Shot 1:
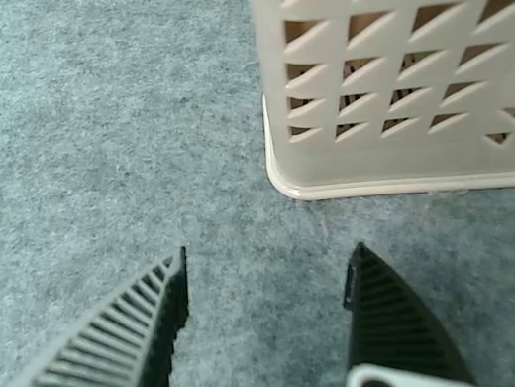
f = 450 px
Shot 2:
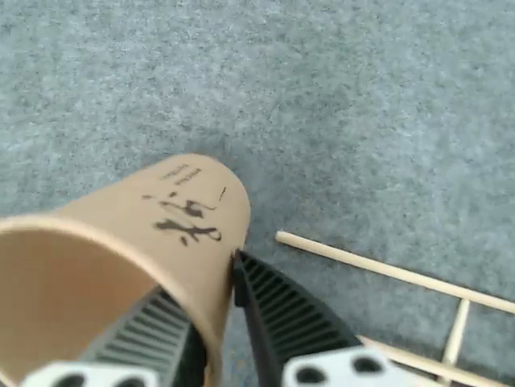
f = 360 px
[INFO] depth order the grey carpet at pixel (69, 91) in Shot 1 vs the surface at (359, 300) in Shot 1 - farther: The grey carpet at pixel (69, 91) in Shot 1
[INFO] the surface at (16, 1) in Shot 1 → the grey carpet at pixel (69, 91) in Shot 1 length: 8.9 cm
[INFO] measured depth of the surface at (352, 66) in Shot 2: 19.7 cm
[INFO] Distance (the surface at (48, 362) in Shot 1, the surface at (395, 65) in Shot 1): 10.6 cm
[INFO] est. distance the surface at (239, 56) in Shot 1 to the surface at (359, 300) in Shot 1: 16.0 cm
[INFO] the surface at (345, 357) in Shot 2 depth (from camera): 7.6 cm
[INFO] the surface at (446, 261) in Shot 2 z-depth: 18.8 cm
